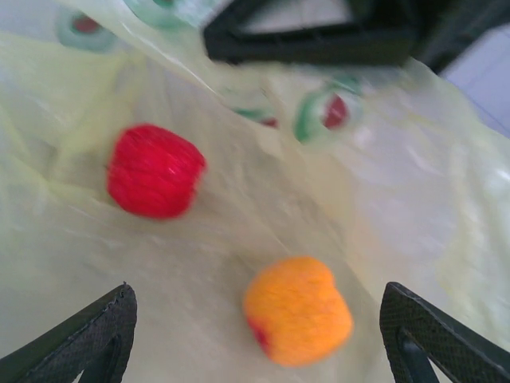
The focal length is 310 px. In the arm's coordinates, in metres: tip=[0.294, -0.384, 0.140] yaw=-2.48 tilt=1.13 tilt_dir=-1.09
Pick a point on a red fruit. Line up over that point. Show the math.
Red fruit: at (156, 167)
Going straight down, the gripper lands at: (186, 358)
Error right in the picture ≈ -0.041 m
Error up in the picture ≈ 0.100 m
Picture right, in the arm's axes = (cos(yaw), sin(yaw)) = (cos(-2.48), sin(-2.48)) = (-0.789, -0.614)
Picture up, in the arm's axes = (-sin(yaw), cos(yaw)) = (0.614, -0.789)
Move = error right · picture right + error up · picture up = -0.041 · (-0.789, -0.614) + 0.100 · (0.614, -0.789) = (0.094, -0.054) m
New position = tip + move = (0.294, -0.384) + (0.094, -0.054) = (0.388, -0.438) m
Length of the move = √(0.094² + (-0.054)²) = 0.108 m
Lined up already (within 0.02 m)? 0.108 ≥ 0.02, so no
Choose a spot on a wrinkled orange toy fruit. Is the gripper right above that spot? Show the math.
Wrinkled orange toy fruit: at (298, 315)
Going straight down, the gripper lands at: (186, 358)
Error right in the picture ≈ 0.053 m
Error up in the picture ≈ 0.018 m
Picture right, in the arm's axes = (cos(yaw), sin(yaw)) = (cos(-2.48), sin(-2.48)) = (-0.789, -0.614)
Picture up, in the arm's axes = (-sin(yaw), cos(yaw)) = (0.614, -0.789)
Move = error right · picture right + error up · picture up = 0.053 · (-0.789, -0.614) + 0.018 · (0.614, -0.789) = (-0.031, -0.047) m
New position = tip + move = (0.294, -0.384) + (-0.031, -0.047) = (0.263, -0.431) m
Length of the move = √((-0.031)² + (-0.047)²) = 0.056 m
Lined up (within 0.02 m)? 0.056 ≥ 0.02, so no
